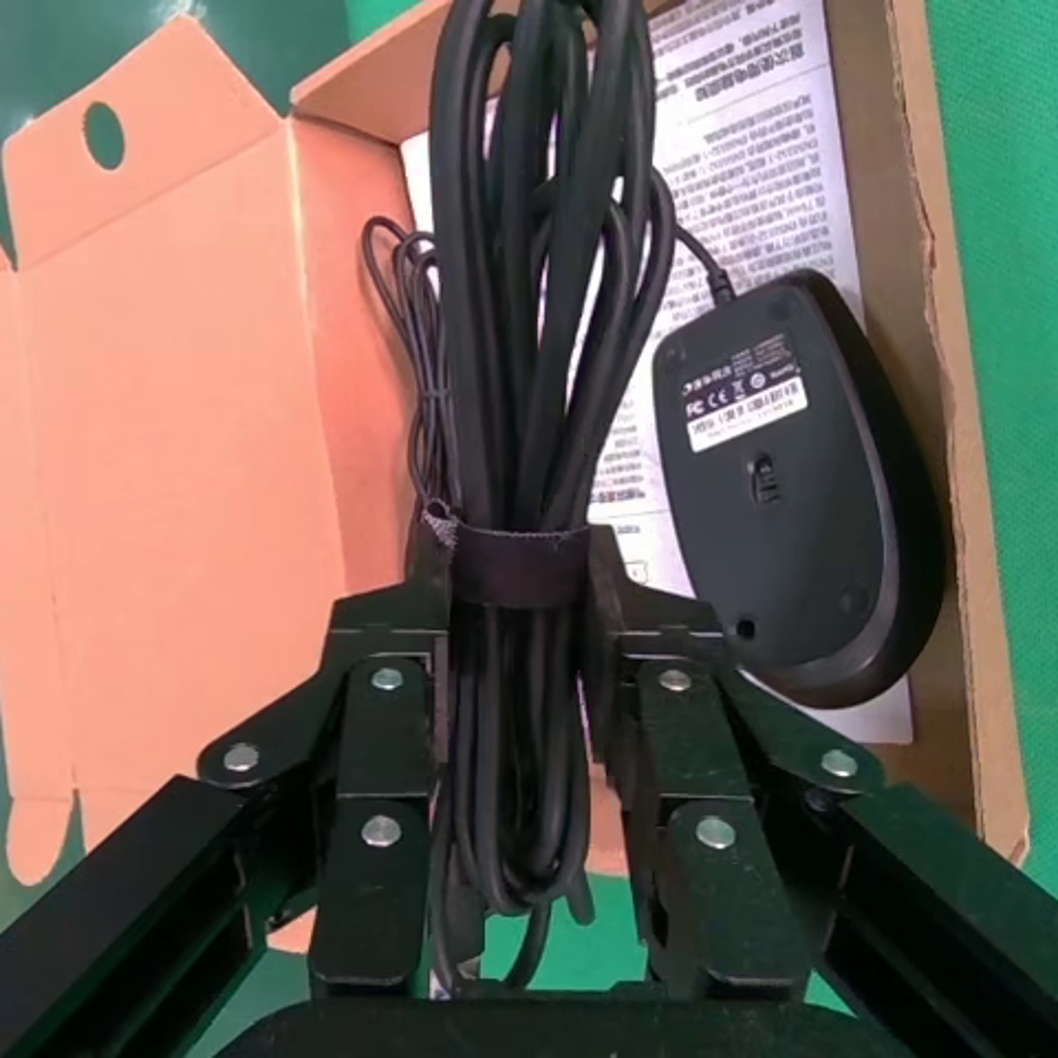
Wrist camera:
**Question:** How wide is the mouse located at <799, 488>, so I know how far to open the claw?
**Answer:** about 0.061 m

